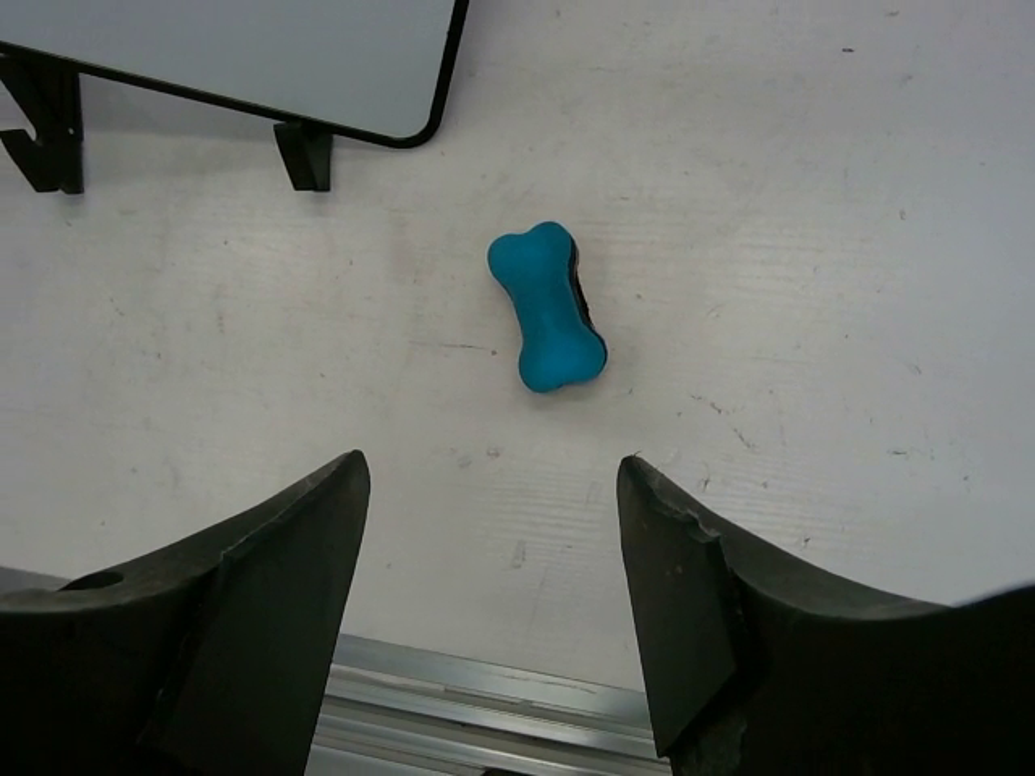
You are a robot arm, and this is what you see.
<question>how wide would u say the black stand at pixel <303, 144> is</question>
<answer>Probably around 2.4 cm.</answer>
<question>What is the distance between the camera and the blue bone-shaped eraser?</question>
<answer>Close to 27.8 cm.</answer>
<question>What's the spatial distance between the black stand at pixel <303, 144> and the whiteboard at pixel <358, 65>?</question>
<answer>roughly 4.3 cm</answer>
